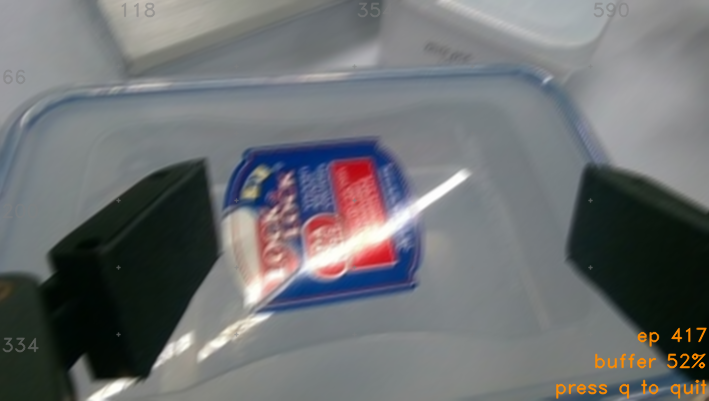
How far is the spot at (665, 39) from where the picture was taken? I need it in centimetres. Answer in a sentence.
The camera is 29.7 cm from the spot at (665, 39).

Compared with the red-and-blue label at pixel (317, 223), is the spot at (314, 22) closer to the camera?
No.

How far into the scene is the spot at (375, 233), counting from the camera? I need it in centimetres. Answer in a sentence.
I'd say 11.7 cm.

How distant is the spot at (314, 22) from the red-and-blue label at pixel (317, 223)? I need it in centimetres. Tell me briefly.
20.0 cm or so.

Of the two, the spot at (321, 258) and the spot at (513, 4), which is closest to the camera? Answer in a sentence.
The spot at (321, 258) is closer to the camera.

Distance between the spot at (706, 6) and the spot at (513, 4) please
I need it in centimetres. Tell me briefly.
~25.5 cm

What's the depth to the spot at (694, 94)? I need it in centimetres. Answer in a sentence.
I'd say 26.7 cm.

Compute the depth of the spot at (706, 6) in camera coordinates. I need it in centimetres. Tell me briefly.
Maybe 32.5 cm.

